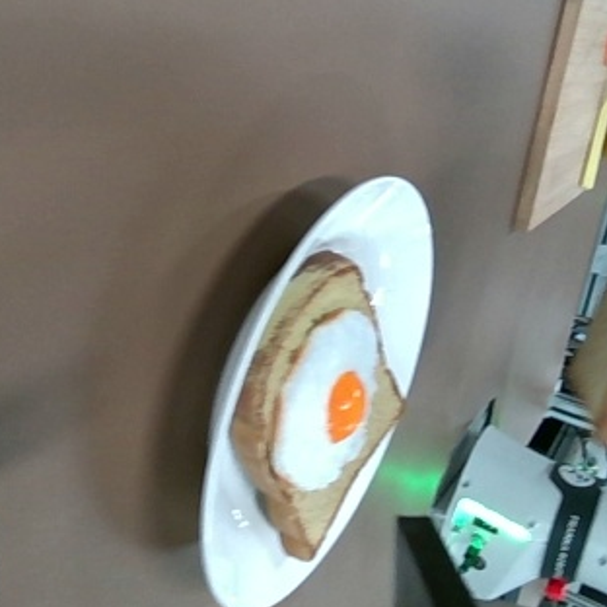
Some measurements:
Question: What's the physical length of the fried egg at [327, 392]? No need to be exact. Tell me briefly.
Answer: It's about 9 cm long.

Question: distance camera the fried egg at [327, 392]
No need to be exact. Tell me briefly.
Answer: Approximately 36 cm.

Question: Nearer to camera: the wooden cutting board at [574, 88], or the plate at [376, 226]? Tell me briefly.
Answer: The plate, I think.

